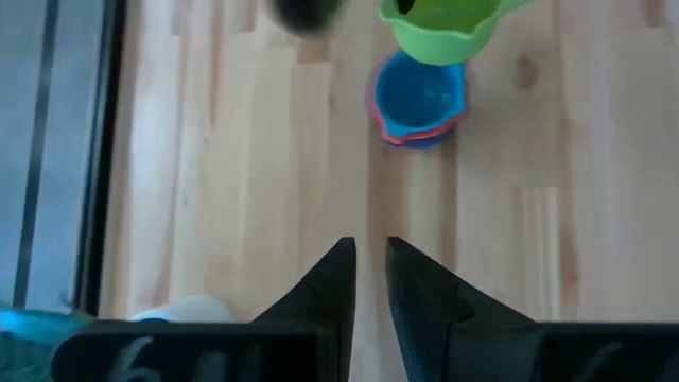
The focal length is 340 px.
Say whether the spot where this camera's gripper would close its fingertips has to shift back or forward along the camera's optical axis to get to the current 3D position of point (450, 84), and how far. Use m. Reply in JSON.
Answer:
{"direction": "forward", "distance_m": 0.182}

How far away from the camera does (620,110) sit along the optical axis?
313 mm

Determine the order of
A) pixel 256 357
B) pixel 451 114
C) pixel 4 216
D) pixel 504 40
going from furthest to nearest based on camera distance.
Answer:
pixel 4 216, pixel 504 40, pixel 451 114, pixel 256 357

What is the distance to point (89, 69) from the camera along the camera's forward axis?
1.456 ft

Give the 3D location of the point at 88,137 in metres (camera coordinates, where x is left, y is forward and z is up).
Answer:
(0.315, 0.423, 0.071)

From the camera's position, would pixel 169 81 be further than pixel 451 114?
Yes

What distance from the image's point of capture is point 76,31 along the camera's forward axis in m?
0.456

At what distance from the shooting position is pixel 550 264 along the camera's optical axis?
312 mm

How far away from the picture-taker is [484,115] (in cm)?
33.9

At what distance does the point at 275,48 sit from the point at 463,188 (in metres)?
0.261

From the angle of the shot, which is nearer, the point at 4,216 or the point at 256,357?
the point at 256,357

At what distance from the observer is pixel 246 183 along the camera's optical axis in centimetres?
38.5

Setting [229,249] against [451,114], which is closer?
[451,114]

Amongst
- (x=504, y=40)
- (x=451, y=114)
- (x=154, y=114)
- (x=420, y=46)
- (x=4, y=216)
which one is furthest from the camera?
(x=4, y=216)

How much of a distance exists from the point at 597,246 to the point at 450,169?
0.147 metres

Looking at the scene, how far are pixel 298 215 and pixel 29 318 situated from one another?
22.6 cm

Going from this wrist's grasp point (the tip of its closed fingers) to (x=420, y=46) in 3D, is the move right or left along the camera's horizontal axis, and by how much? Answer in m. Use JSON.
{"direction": "right", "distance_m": 0.037}

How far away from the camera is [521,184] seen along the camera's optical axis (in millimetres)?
325

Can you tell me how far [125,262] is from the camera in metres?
0.407

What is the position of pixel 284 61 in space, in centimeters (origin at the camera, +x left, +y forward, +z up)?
(6.5, 39.0, 15.2)

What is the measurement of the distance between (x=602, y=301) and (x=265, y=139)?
36.2cm

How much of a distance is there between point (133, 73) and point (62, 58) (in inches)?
4.66

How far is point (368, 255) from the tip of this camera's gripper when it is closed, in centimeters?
24.3

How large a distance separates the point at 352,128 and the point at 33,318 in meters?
0.289

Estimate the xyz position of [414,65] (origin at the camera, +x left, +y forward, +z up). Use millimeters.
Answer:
(-63, 299, 113)

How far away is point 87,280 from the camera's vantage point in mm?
403

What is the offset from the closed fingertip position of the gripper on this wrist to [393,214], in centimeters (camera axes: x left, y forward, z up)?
(-4.1, 23.8, -0.2)
